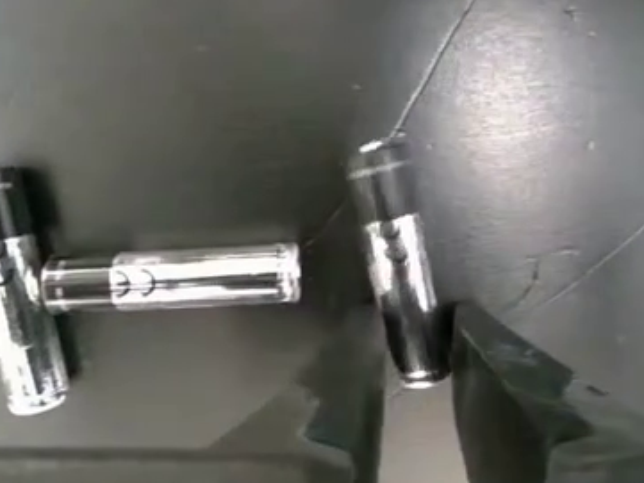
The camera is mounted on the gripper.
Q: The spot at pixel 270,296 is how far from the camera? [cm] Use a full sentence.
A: The distance between the lens and the spot at pixel 270,296 is 10.3 centimetres.
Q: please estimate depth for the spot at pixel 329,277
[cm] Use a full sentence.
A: The estimated depth of the spot at pixel 329,277 from the camera is 10.6 centimetres.
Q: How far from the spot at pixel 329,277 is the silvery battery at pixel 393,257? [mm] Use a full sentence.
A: The Euclidean distance from the silvery battery at pixel 393,257 to the spot at pixel 329,277 measures 13 millimetres.
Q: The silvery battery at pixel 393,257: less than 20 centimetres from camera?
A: Yes
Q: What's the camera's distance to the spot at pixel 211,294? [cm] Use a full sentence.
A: The spot at pixel 211,294 lies at roughly 10.2 centimetres from the camera.
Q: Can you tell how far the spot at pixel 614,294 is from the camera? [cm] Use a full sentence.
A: The spot at pixel 614,294 sits 10.5 centimetres from the camera.
